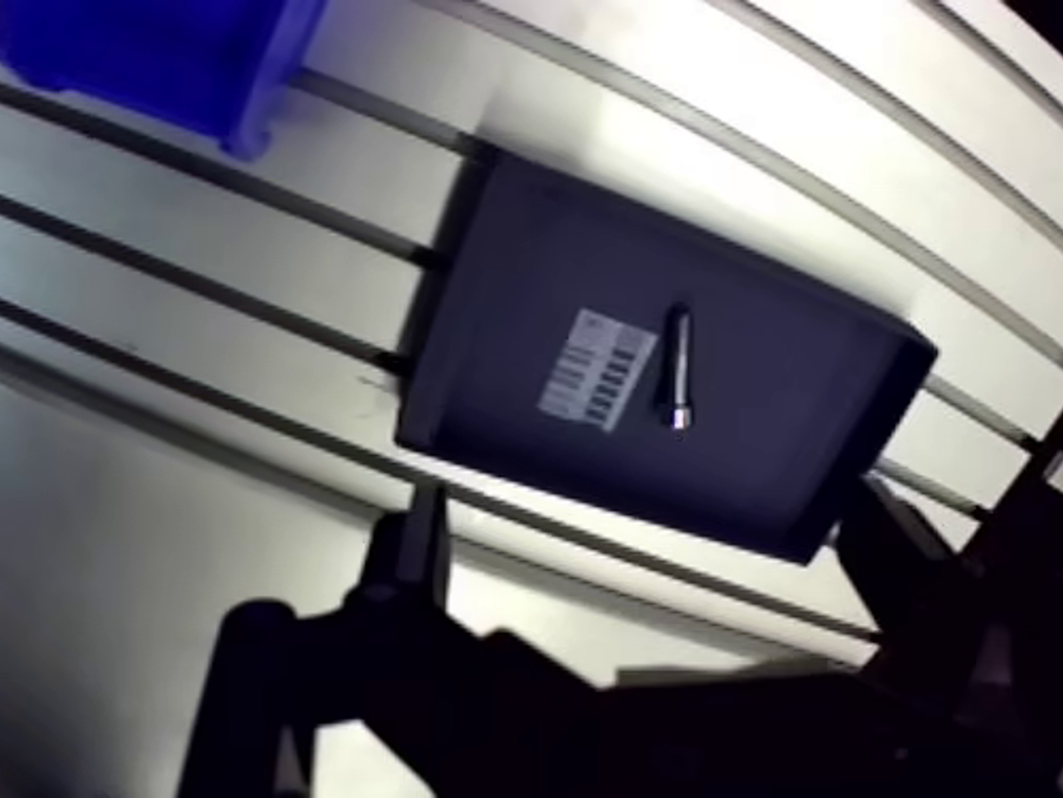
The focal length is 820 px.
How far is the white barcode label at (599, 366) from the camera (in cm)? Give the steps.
Actual size ≈ 4.9 cm
Edge pixels: (574, 421), (619, 323)
Apparent size = √((619 − 574)² + (421 − 323)²) = 108 px
Depth = focal length × actual size ÷ apparent size = 820 × 4.9 ÷ 108 = 37.2 cm
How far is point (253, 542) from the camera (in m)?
0.384
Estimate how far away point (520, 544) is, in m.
0.402
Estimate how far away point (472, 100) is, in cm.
30.2
